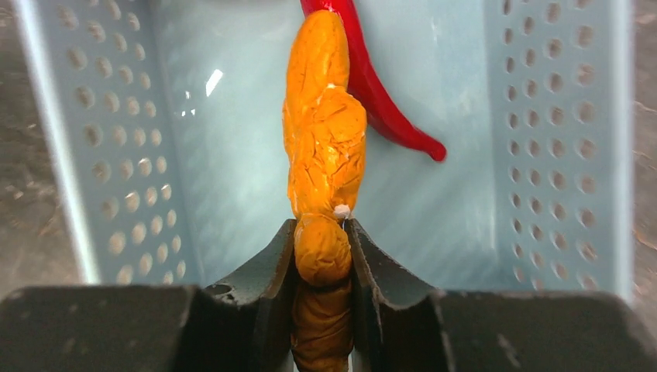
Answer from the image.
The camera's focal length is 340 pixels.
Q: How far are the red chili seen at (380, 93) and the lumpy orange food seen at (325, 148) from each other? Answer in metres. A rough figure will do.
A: 0.08 metres.
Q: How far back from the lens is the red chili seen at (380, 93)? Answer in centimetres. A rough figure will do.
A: 18 centimetres.
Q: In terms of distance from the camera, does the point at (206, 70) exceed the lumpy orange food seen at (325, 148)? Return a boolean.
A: True
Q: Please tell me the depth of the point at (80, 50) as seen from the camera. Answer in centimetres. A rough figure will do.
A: 13 centimetres.
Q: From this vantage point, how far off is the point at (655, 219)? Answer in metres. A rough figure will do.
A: 0.22 metres.
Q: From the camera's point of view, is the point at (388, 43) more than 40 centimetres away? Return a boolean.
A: False
